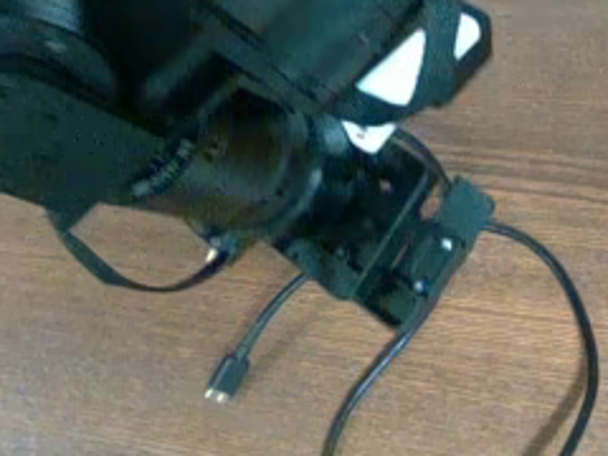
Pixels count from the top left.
depth of pixel 97,431
Reply in plain English.

The range from the camera to pixel 97,431 is 19 inches.

depth from camera for pixel 196,343
Reply in plain English.

Measured from the camera, pixel 196,343 is 19 inches away.

Report the depth value at pixel 92,340. Reply in plain English.

Pixel 92,340 appears at a camera distance of 20 inches.

how far away is pixel 49,181 from the camera in this shot
Reply in plain English.

In camera coordinates, pixel 49,181 has a depth of 8 inches.

Pixel 437,393 to pixel 57,376, how far? Reply in plain English.

A straight line from pixel 437,393 to pixel 57,376 would be 9 inches long.

Estimate the distance from the camera to pixel 437,393. Reply in plain English.

Pixel 437,393 appears at a camera distance of 17 inches.

At what distance from the camera does pixel 143,355 appear? Reply in plain English.

In this image, the depth of pixel 143,355 is roughly 20 inches.

